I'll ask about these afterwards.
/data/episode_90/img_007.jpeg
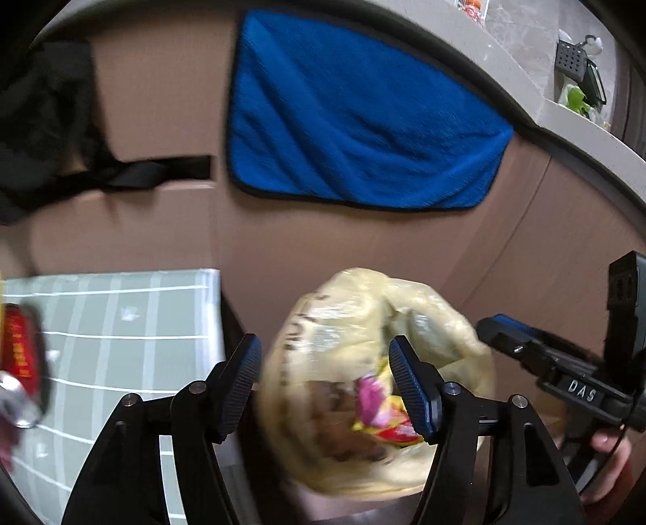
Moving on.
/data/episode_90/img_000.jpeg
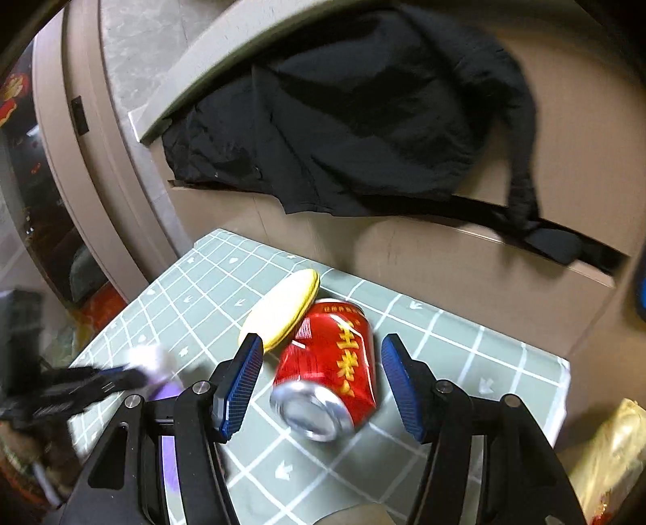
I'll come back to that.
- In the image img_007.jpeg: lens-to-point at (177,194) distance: 7.4 inches
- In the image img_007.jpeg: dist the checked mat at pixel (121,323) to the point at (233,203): 6.2 inches
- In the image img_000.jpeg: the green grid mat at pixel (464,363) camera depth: 7.0 inches
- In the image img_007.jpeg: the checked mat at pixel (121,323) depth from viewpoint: 6.6 inches
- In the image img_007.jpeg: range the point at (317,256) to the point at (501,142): 12.0 inches
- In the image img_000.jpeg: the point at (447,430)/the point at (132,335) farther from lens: the point at (132,335)
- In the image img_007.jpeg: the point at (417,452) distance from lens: 5.6 inches
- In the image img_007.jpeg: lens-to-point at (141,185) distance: 6.5 inches
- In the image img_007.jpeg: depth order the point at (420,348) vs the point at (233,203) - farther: the point at (420,348)
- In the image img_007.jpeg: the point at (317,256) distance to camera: 11.6 inches
